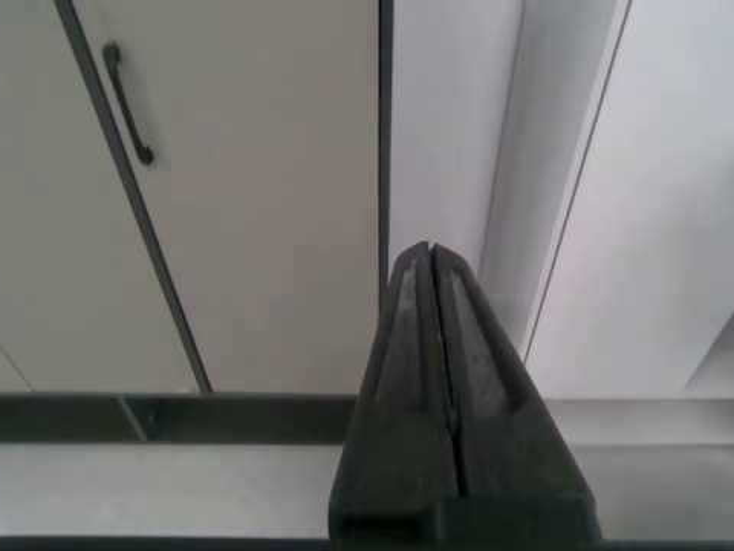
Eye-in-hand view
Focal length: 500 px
**Question:** Camera-wise, pixel (110, 86) or pixel (575, 305), which is closer?
**Answer:** pixel (110, 86)

**Question:** Estimate depth: pixel (707, 291).
**Answer:** 564 mm

**Question:** Can you tell me which is farther away, pixel (675, 462) or pixel (81, 262)?
**Answer:** pixel (675, 462)

